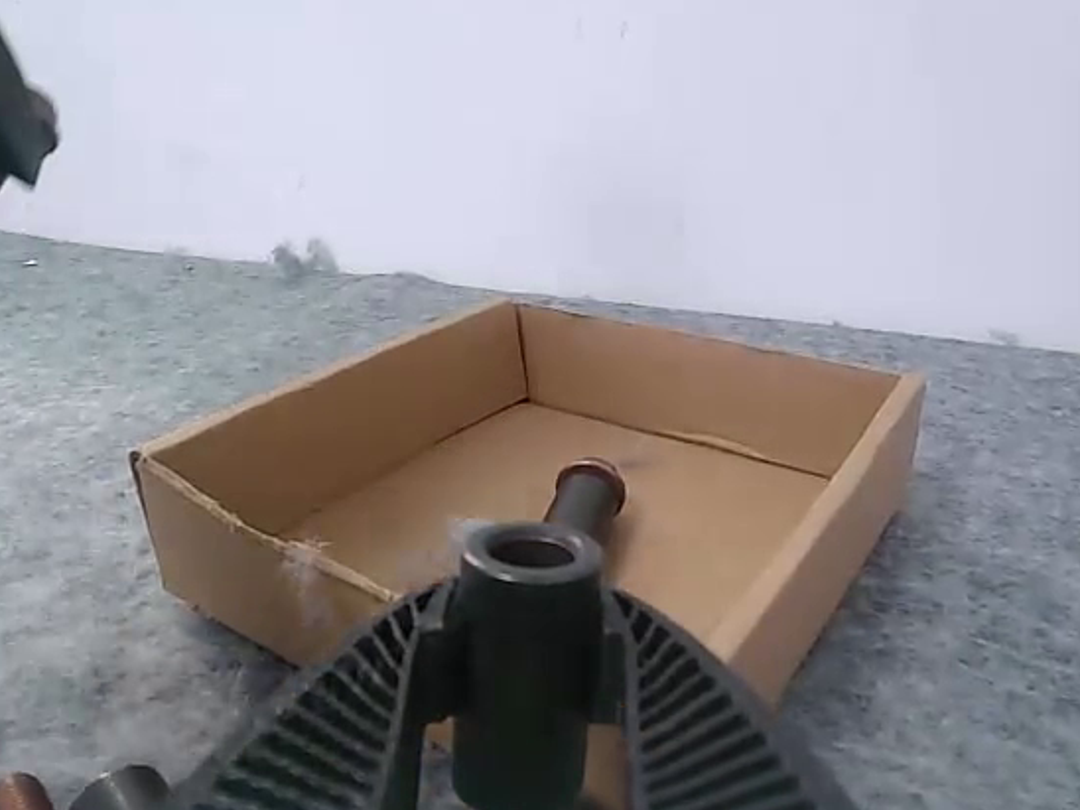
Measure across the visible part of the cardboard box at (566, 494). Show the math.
Actual span ≈ 19.0 cm
Edges: (132, 464), (889, 518)
Apparent span = √((889 − 132)² + (518 − 464)²) = 759 px
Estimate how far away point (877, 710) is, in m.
0.193
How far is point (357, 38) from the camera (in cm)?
42.2
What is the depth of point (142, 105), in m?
0.488
